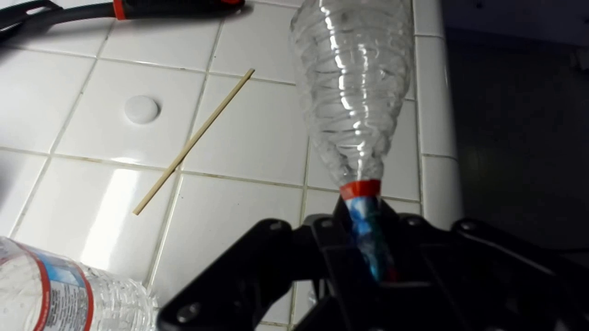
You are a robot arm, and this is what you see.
Is the white cap at [141, 109] narrow enough to go between the gripper's fingers at their full opening of 0.065 m? Return a boolean.
=> true
Without touching the camera, which way should the wooden stick at [194, 139] be moved sideways so that it's centred horizontally in the frame?
=> right
Please say which way the white cap at [141, 109] must be moved horizontally for it to be centred in this photo.
=> right
